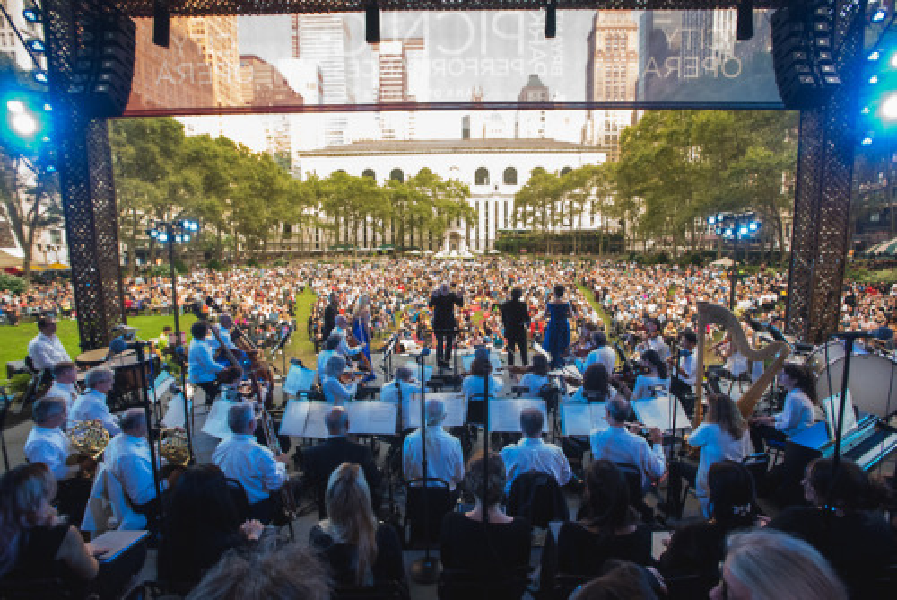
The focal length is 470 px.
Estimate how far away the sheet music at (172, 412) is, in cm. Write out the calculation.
Edge pixels: (180, 392), (180, 428)
Physical size ≈ 36.6 cm
Apparent size = 428 - 392 = 36 px
Depth = focal length * physical size / apparent size = 470 * 36.6 / 36 = 477.8 cm
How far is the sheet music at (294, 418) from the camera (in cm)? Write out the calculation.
Edge pixels: (298, 400), (290, 436)
Physical size ≈ 35.0 cm
Apparent size = sqrt((298 - 290)^2 + (436 - 400)^2) = 37 px
Depth = focal length * physical size / apparent size = 470 * 35.0 / 37 = 444.6 cm
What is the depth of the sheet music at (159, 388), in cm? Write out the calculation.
Edge pixels: (171, 375), (150, 401)
Physical size ≈ 38.8 cm
Apparent size = sqrt((171 - 150)^2 + (401 - 375)^2) = 33 px
Depth = focal length * physical size / apparent size = 470 * 38.8 / 33 = 552.6 cm
